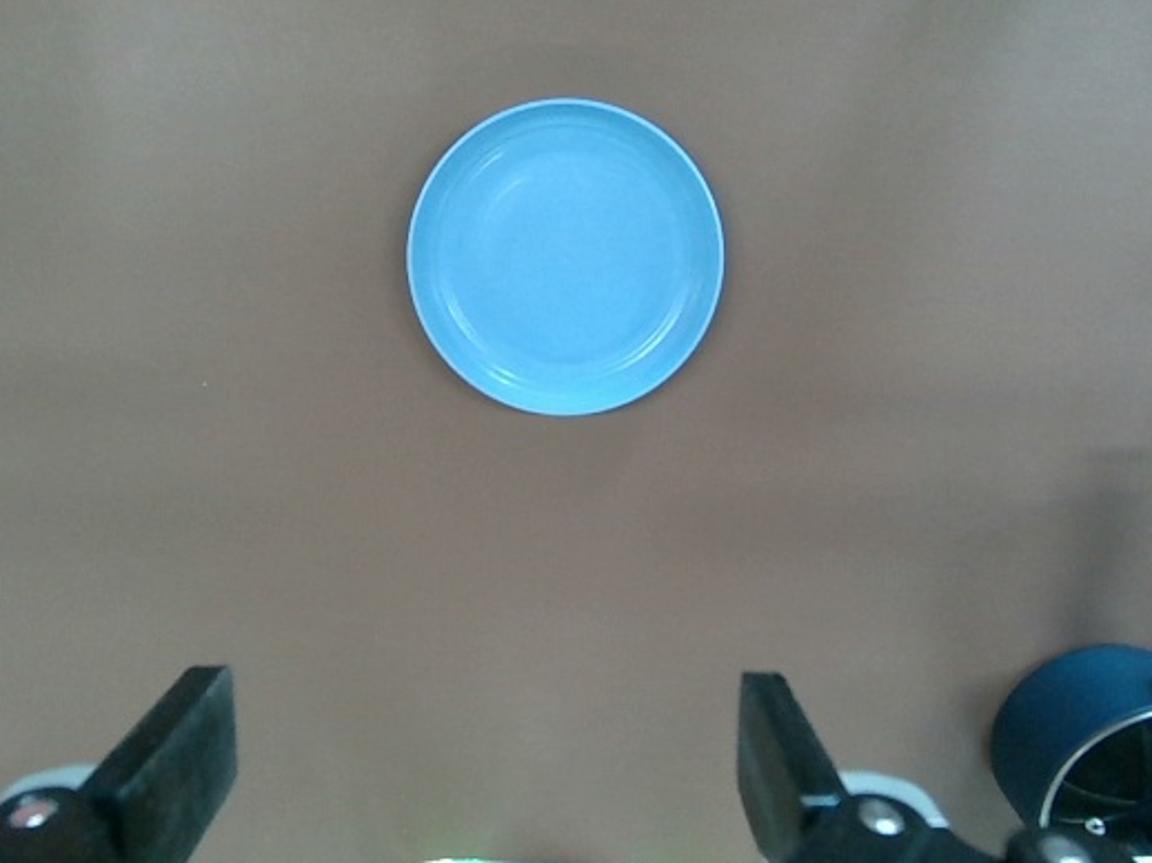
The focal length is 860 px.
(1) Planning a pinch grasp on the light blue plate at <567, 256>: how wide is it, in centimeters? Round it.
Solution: 20 centimeters, roughly.
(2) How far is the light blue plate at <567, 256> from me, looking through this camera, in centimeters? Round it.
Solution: Close to 56 centimeters.
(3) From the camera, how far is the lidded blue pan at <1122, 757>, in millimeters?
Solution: Roughly 555 millimeters.
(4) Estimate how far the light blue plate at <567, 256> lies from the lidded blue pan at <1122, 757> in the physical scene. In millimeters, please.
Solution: Somewhere around 488 millimeters.
